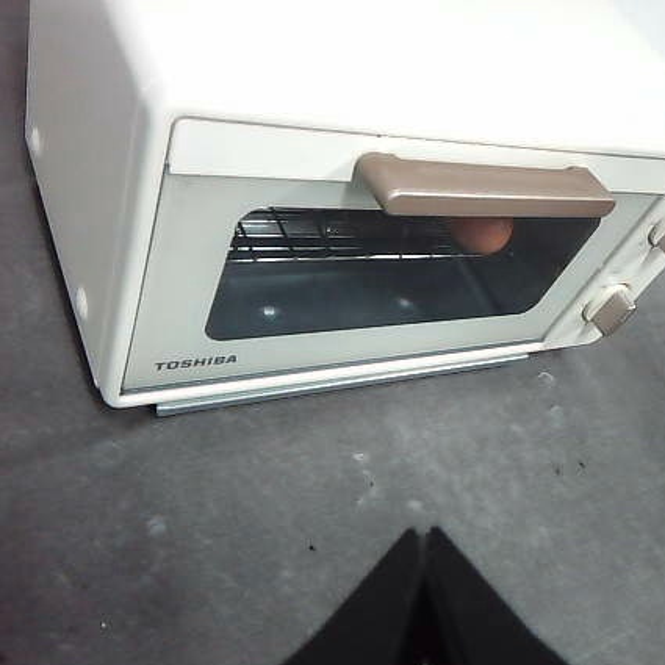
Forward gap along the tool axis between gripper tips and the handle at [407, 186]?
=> 18.4 cm
